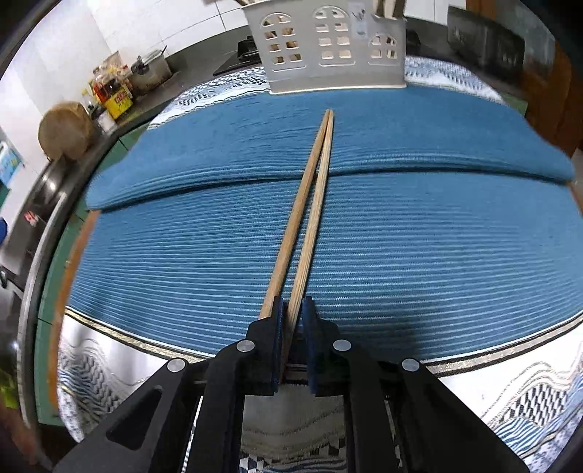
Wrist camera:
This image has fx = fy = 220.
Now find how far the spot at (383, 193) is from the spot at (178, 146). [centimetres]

Around 24.7 centimetres.

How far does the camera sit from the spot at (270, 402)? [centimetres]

Depth: 10.4 centimetres.

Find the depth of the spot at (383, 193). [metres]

0.153 metres.

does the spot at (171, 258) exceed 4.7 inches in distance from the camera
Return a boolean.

true

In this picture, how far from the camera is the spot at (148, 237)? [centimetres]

Close to 18.6 centimetres.

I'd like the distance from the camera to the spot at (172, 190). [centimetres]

About 19.7 centimetres.

